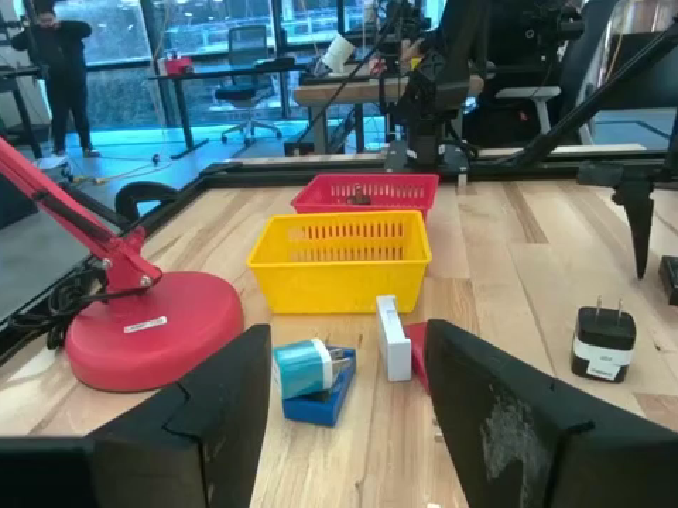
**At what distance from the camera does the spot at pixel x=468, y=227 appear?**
55.6 cm

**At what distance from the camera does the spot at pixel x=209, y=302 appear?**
38.7 cm

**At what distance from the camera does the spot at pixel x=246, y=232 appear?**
59.3 cm

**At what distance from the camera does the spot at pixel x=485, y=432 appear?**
7.9 cm

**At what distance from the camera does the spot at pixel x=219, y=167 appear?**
83.3 cm

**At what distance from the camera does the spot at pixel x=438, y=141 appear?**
69.2 cm

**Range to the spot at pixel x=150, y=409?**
6.3 cm

